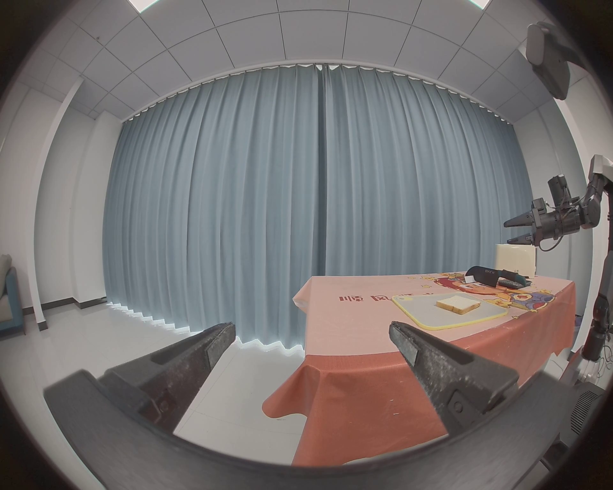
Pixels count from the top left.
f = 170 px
When the point at <416, 354> and the point at <168, 175> are compared by distance to the camera, the closer is the point at <416, 354>.
In camera coordinates, the point at <239, 146> has a depth of 1.3 m.
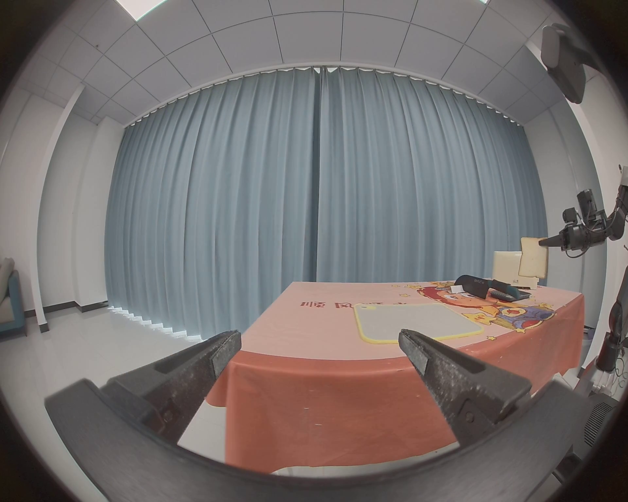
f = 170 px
When the point at <445, 221> and the point at <283, 402> are compared by distance to the camera, the closer is the point at <283, 402>.
In camera coordinates, the point at <200, 294> has a depth of 1.3 m.
